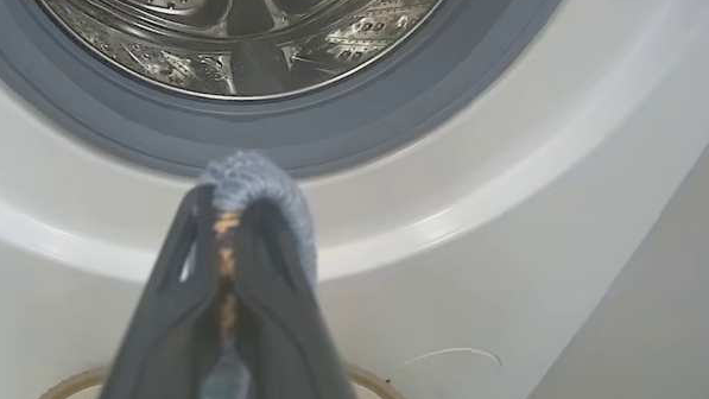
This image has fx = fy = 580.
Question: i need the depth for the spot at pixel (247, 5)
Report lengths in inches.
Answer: The camera is 23.0 in from the spot at pixel (247, 5).

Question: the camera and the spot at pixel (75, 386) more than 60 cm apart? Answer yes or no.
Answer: No

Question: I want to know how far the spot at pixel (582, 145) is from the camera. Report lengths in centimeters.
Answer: Around 37.3 cm.

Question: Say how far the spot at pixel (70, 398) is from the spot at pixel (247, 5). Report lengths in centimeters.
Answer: It comes to 39.3 cm.

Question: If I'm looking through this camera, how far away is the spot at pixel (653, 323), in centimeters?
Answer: It's roughly 74.2 cm from the lens.

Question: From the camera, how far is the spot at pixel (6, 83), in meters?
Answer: Roughly 0.262 m from the viewpoint.

